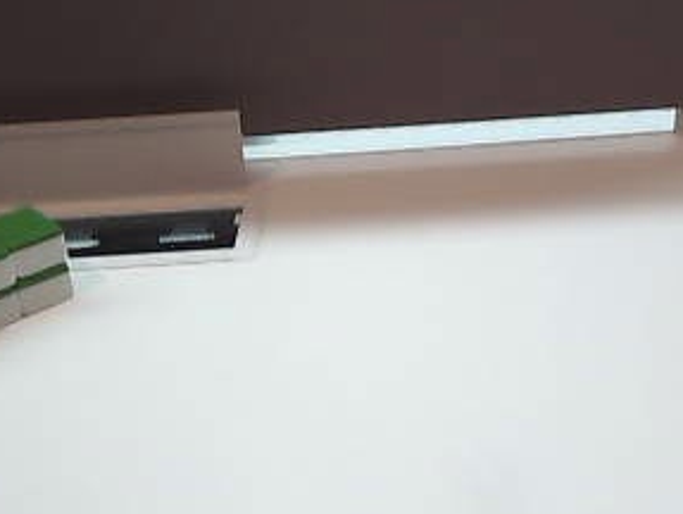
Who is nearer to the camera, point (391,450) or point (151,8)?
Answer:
Point (391,450).
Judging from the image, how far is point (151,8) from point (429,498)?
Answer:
~16.1 inches.
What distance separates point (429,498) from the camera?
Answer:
~17.9 inches.
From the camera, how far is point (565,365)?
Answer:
~20.9 inches.
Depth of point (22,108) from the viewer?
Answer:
~29.9 inches.
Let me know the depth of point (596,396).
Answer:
~20.0 inches.
